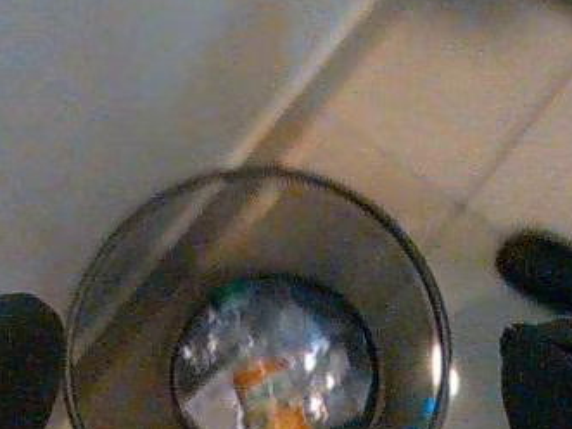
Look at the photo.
Roughly how far is the spot at pixel (149, 412) from the spot at pixel (505, 222) in the actual scene, in inches? Digits only.
15.3

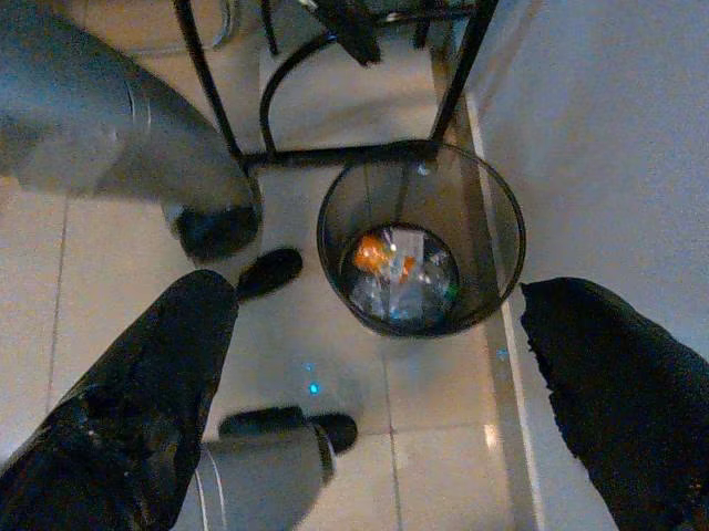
Roughly how far is the spot at pixel (616, 385) from the spot at pixel (675, 111) in the actual scene, in inches? Digits only.
14.0

